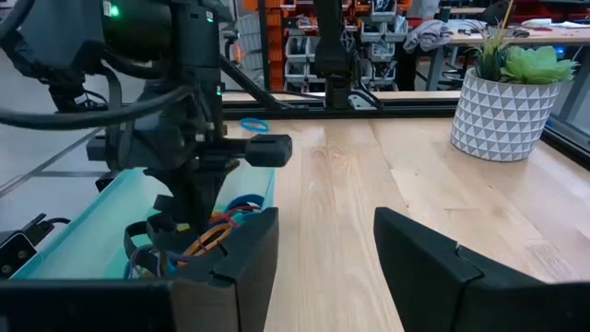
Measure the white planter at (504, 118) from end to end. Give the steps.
Physical size ≈ 12.3 cm
Edge pixels: (497, 161), (510, 83)
Apparent size = √((510 - 497)² + (161 - 83)²) = 79 px
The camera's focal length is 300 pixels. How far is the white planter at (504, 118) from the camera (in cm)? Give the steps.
Distance = focal length · physical size / apparent size = 300 · 12.3 / 79 = 46.7 cm
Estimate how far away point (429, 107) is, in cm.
65.0
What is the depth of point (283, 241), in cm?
34.8
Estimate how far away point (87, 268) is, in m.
0.313
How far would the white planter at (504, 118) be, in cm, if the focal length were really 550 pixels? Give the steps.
Distance = focal length · physical size / apparent size = 550 · 12.3 / 79 = 85.6 cm
